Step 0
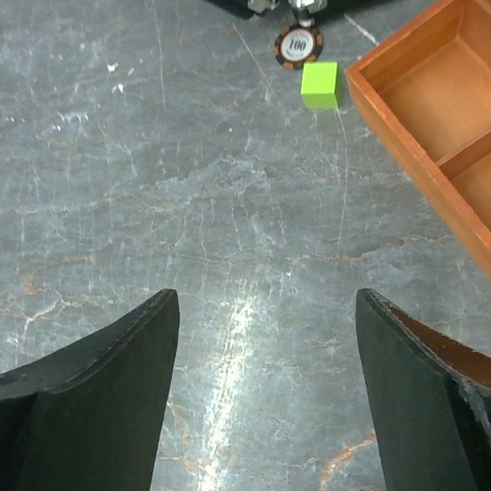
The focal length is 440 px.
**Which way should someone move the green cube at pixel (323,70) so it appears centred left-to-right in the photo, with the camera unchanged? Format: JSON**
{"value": "left"}

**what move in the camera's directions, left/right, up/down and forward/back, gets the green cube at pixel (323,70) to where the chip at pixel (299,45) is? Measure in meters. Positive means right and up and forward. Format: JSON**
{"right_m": -0.015, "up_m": 0.034, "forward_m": 0.033}

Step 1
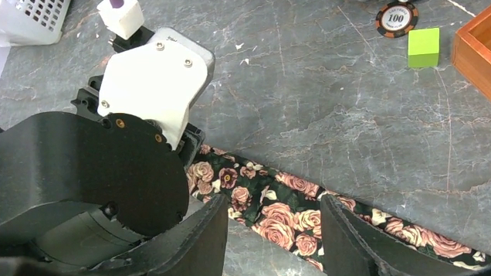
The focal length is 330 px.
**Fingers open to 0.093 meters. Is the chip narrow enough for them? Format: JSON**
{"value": true}

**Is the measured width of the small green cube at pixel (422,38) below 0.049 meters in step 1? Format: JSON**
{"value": true}

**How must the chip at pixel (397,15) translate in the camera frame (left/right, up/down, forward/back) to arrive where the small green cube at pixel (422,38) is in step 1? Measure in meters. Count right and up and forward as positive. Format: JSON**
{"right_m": 0.008, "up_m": -0.036, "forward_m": -0.037}

